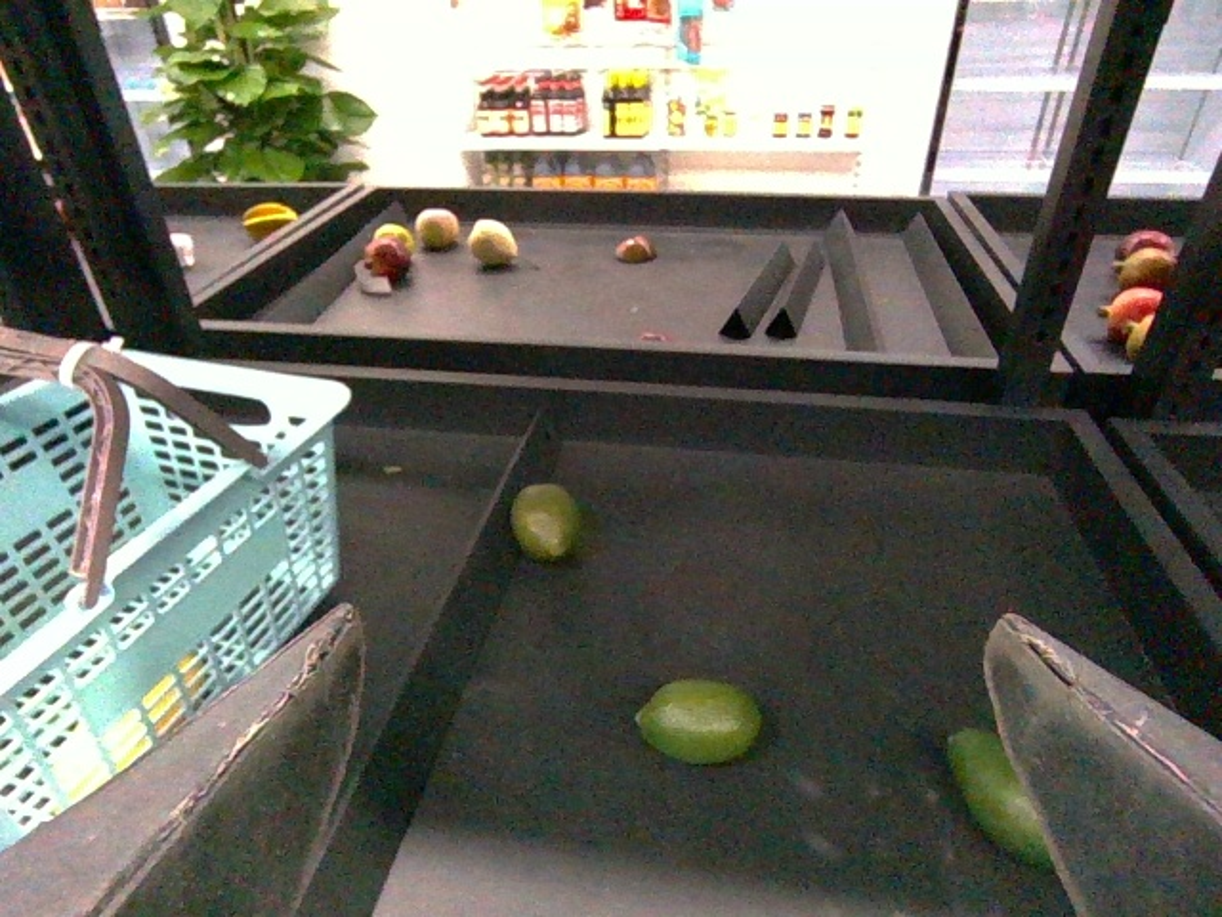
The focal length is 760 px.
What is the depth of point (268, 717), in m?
0.076
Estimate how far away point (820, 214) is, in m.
1.521
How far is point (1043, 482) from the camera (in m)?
0.819
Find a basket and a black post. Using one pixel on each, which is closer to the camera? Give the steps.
Basket: pixel (222, 558), depth ≈ 50.5 cm
Black post: pixel (1127, 33), depth ≈ 62.9 cm
Depths: 50.5 < 62.9
Closer: basket
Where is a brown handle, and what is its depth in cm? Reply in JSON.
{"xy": [27, 354], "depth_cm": 41.7}
